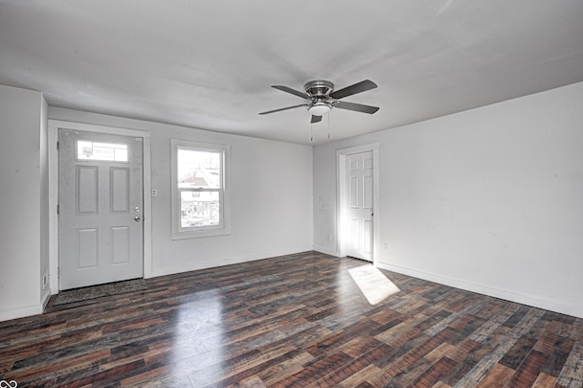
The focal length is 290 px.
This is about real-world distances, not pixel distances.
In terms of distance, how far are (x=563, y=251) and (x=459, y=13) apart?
280 cm

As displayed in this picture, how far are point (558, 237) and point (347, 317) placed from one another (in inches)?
95.1

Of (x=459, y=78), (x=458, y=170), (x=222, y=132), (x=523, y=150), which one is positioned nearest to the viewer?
(x=459, y=78)

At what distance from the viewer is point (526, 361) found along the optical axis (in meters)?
2.21

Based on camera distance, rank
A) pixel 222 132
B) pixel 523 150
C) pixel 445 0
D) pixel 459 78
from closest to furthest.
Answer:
pixel 445 0 → pixel 459 78 → pixel 523 150 → pixel 222 132

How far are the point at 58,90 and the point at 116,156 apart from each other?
1189mm

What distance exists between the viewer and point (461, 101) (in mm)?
3423

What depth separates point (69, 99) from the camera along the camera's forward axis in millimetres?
3450

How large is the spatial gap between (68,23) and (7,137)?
196cm

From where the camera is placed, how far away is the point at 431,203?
167 inches

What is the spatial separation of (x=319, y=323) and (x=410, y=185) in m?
2.68

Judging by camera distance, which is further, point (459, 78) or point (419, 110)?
point (419, 110)

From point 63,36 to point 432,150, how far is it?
168 inches

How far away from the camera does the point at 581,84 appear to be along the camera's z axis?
9.49 feet

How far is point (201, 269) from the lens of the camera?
4.90m

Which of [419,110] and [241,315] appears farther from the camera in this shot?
[419,110]

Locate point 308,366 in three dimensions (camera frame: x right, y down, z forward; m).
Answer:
(0.13, 1.29, 2.18)

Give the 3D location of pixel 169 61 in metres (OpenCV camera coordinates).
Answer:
(-1.02, -1.11, 2.47)

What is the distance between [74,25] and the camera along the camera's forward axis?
1.97 m

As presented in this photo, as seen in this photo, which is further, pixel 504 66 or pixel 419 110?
pixel 419 110

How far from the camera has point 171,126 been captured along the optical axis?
15.3 feet

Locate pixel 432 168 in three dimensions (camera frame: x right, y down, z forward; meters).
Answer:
(2.06, -0.38, 4.22)

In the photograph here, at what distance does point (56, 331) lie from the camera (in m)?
2.79
